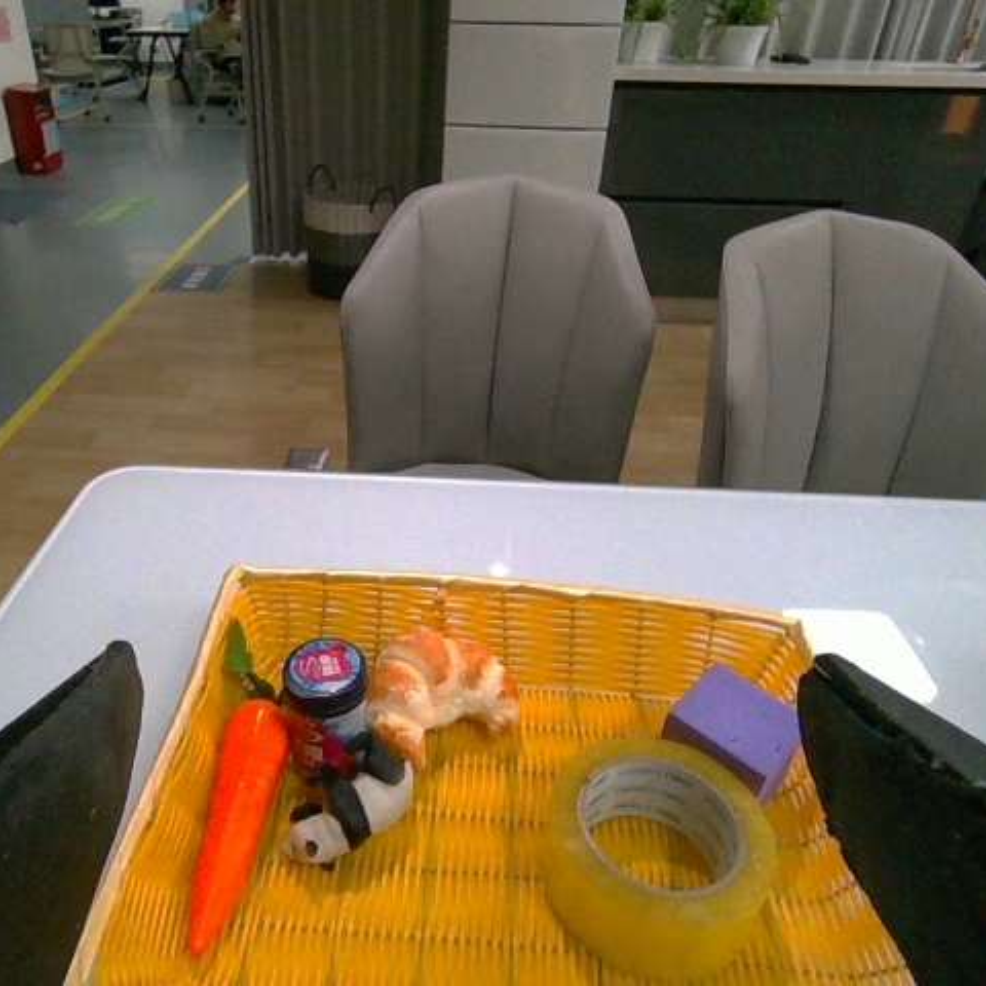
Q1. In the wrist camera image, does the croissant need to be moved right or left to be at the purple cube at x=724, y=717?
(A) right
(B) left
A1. A

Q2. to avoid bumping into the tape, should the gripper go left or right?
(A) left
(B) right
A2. A

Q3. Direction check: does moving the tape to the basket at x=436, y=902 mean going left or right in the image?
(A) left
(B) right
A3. A

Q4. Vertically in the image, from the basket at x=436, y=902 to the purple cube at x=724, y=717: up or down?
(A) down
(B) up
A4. B

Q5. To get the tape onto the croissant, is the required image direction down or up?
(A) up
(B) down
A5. A

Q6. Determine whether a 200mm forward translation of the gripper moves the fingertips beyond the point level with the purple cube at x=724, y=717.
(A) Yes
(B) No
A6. B

